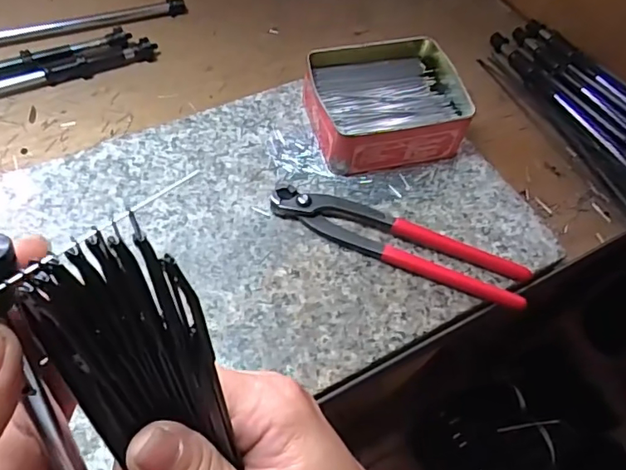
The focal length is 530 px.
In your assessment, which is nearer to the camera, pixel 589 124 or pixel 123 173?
pixel 123 173

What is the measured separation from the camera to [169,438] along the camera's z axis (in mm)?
157

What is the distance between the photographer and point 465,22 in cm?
60.1

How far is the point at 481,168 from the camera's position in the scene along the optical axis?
1.494 feet

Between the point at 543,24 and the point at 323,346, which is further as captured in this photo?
the point at 543,24

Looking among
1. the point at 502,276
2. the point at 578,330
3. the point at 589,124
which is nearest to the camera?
the point at 502,276

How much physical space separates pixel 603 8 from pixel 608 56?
4.8cm

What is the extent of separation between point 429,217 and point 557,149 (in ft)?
0.59

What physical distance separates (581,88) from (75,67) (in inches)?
19.30

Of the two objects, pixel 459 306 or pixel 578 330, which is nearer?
pixel 459 306

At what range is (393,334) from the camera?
14.50 inches

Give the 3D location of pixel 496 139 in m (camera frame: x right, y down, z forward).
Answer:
(0.179, -0.093, 0.523)

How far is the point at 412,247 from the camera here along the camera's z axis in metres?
0.41

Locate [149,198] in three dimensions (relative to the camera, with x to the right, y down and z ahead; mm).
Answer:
(-125, -28, 409)

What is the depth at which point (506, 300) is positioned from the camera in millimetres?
384

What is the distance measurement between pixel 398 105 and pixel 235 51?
0.627 feet

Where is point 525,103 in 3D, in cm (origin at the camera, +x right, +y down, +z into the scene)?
(21.7, -13.4, 54.4)

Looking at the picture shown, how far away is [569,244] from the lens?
0.45m

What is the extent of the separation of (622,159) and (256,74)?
0.35m

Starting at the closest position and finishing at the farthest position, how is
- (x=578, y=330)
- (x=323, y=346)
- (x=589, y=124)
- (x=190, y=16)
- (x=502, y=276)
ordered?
1. (x=323, y=346)
2. (x=502, y=276)
3. (x=589, y=124)
4. (x=190, y=16)
5. (x=578, y=330)

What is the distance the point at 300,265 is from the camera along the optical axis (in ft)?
1.28

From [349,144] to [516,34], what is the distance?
306 millimetres

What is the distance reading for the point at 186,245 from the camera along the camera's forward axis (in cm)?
39.0
